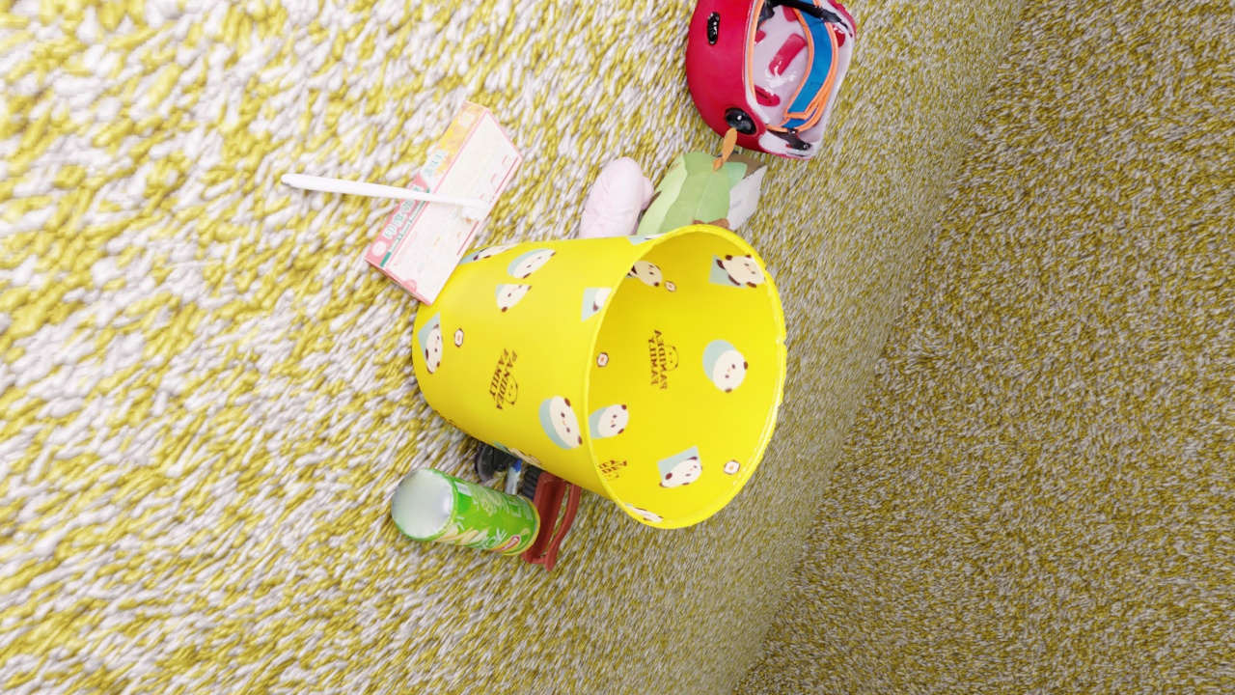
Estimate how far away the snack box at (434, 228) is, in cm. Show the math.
Opposite edges: (497, 120), (394, 281)
Actual size across the view: about 15.9 cm
Size in pixels = sqrt((497 - 394)^2 + (281 - 120)^2) = 191 px
Focal length: about 890 px
Depth = focal length * actual size / size in pixels = 890 * 15.9 / 191 = 74.1 cm
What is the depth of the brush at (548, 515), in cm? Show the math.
Opposite edges: (561, 478), (539, 563)
Actual size across the view: about 11.2 cm
Size in pixels = sqrt((561 - 539)^2 + (563 - 478)^2) = 88 px
Depth = focal length * actual size / size in pixels = 890 * 11.2 / 88 = 113.3 cm
